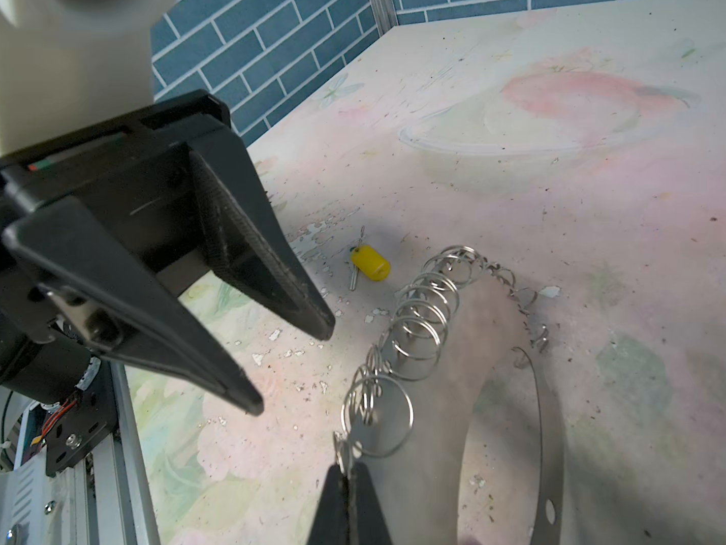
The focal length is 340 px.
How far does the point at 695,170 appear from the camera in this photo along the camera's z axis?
0.27m

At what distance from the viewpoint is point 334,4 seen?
69.7 cm

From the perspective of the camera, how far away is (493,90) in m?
0.43

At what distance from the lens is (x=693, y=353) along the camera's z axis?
0.19 m

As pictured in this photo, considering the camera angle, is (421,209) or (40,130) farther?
(421,209)

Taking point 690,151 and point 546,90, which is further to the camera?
point 546,90

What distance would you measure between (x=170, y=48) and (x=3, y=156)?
593 mm

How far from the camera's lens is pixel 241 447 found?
9.89 inches

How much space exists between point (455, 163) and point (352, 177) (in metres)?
0.12

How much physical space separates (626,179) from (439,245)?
0.15m

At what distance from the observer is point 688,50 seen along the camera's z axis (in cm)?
35.0

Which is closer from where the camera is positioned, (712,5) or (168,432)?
(168,432)

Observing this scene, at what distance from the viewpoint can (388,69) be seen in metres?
0.59

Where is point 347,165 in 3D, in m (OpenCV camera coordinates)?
(-0.020, -0.128, 0.450)

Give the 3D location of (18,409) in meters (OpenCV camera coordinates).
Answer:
(-0.413, 0.153, 0.383)

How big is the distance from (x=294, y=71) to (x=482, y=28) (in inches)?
13.84

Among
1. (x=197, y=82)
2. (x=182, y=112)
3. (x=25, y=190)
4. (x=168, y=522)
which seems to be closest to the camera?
(x=25, y=190)

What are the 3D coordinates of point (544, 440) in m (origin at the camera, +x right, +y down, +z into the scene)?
(0.096, 0.084, 0.187)

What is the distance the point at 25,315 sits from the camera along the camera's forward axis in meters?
0.10

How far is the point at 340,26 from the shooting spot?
72.0cm

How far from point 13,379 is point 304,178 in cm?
36.8

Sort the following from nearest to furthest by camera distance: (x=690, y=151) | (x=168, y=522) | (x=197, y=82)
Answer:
(x=168, y=522) < (x=690, y=151) < (x=197, y=82)

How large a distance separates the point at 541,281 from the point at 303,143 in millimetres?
417
